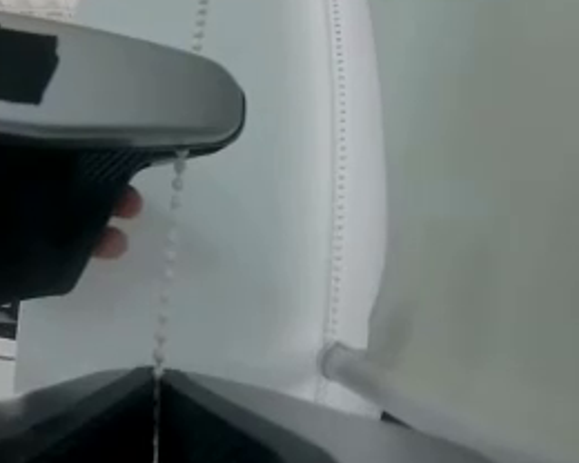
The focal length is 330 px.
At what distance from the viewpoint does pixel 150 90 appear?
9.3 cm

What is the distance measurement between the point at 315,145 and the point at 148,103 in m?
0.134

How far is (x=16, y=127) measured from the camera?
7.0cm

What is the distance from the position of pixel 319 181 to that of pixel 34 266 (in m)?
0.164

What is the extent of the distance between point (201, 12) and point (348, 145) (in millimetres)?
127

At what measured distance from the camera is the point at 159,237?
0.167 metres

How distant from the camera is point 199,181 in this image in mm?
178

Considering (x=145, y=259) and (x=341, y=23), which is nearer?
(x=145, y=259)

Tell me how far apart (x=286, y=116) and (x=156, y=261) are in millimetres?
117

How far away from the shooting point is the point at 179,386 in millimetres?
74

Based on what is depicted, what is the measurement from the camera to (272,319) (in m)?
0.191

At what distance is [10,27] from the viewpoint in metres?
0.066

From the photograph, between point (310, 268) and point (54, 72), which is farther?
point (310, 268)

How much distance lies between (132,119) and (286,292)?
134 millimetres

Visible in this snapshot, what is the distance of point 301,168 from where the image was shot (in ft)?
0.681

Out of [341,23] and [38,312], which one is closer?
[38,312]

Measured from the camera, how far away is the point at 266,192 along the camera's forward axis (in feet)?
0.642

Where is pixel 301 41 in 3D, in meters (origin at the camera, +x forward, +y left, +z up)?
(0.217, -0.015, 0.127)

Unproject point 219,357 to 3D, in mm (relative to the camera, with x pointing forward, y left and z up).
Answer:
(176, 35, -69)

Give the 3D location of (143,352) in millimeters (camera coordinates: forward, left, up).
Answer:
(160, 72, -66)

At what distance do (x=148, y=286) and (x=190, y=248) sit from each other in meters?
0.030

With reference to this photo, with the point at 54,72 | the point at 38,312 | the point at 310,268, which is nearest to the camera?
the point at 54,72

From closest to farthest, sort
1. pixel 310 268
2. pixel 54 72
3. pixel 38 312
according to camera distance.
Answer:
pixel 54 72
pixel 38 312
pixel 310 268
